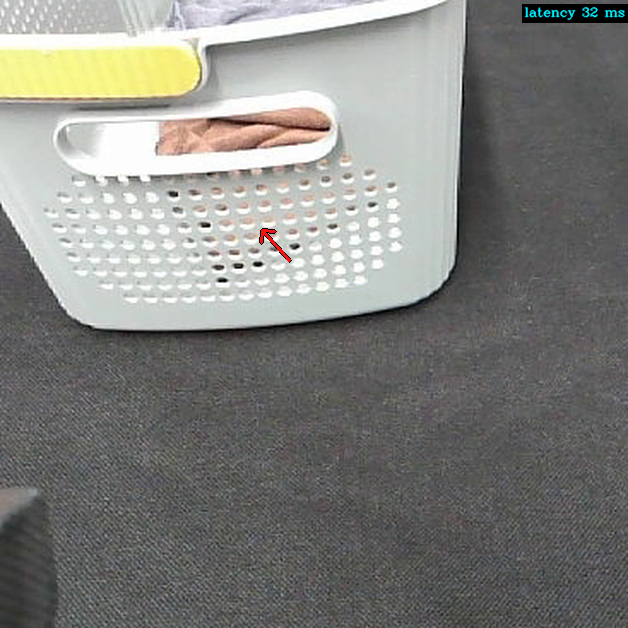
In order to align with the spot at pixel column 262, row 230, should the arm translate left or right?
left

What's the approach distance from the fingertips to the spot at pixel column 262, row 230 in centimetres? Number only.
30.8

